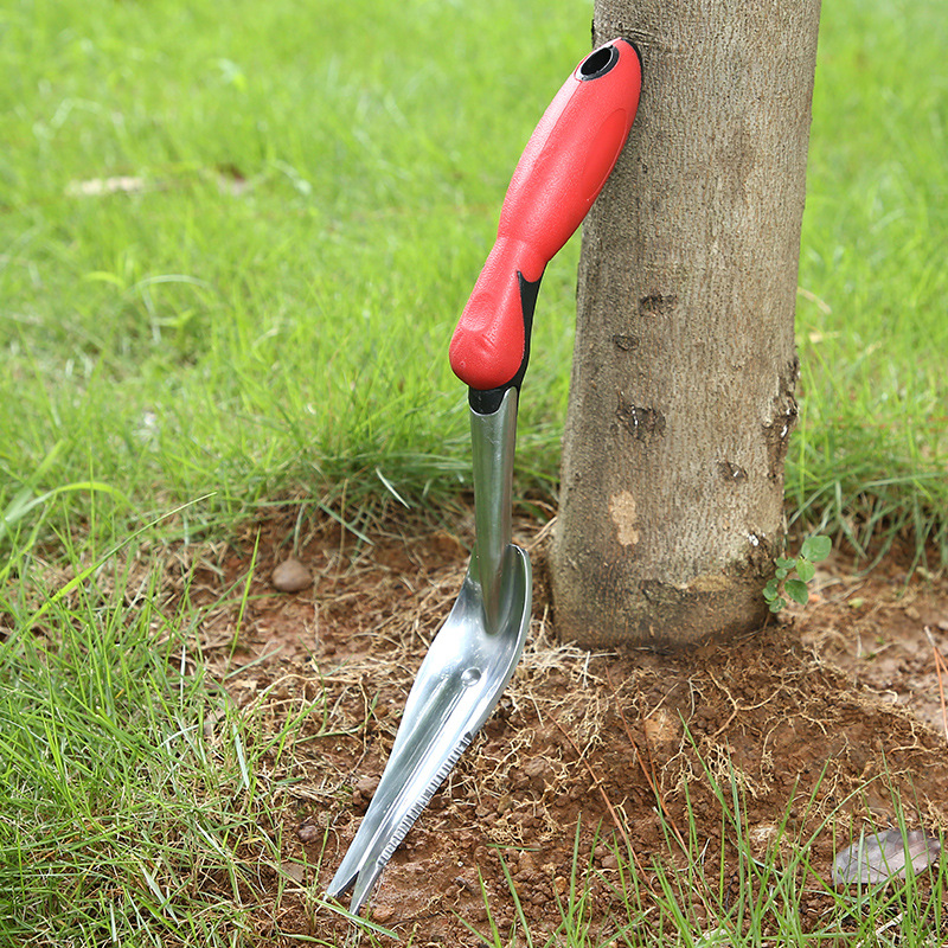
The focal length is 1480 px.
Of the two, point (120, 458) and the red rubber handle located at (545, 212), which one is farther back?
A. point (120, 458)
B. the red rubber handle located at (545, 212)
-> A
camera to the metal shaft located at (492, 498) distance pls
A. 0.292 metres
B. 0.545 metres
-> B
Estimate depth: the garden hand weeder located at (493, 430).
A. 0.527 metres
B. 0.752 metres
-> A
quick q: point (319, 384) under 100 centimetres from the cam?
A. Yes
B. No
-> A
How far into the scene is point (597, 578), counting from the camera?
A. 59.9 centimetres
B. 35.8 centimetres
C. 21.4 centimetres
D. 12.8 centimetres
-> A
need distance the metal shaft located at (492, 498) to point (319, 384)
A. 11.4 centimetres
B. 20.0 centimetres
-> B
